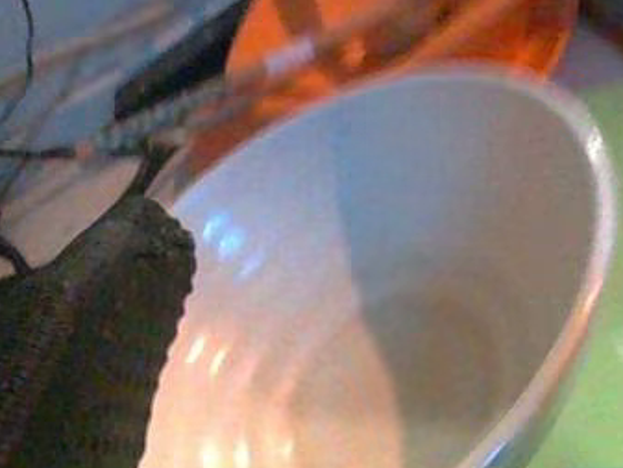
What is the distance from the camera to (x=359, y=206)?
0.244 metres

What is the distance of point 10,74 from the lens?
1.782 feet

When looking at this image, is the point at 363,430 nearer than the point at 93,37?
Yes

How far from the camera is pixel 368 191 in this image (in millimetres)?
241

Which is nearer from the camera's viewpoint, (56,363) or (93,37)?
(56,363)

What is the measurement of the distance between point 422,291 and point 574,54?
0.467 ft

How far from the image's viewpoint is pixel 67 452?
7.1 centimetres

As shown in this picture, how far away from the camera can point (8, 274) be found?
46.6 cm

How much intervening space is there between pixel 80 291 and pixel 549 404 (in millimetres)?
91

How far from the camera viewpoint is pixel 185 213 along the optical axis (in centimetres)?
25.1

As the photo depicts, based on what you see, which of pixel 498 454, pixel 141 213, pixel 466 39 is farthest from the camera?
pixel 466 39

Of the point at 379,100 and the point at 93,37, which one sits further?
the point at 93,37

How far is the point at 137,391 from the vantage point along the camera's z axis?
0.281 feet

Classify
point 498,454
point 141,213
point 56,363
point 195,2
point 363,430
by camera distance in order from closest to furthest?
point 56,363 → point 141,213 → point 498,454 → point 363,430 → point 195,2

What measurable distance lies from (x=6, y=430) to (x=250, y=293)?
0.187 m

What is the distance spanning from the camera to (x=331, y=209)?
0.248m

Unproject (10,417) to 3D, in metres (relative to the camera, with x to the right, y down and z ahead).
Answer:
(-0.025, 0.015, 0.064)

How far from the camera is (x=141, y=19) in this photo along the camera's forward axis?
0.522 m

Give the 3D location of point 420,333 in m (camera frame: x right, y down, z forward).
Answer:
(0.033, 0.030, 0.228)

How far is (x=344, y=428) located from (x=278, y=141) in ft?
0.310

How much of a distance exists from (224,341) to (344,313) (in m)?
0.039

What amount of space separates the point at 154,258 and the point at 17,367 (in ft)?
0.083

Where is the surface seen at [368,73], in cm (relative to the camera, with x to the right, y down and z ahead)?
(2.7, -7.5, 34.5)
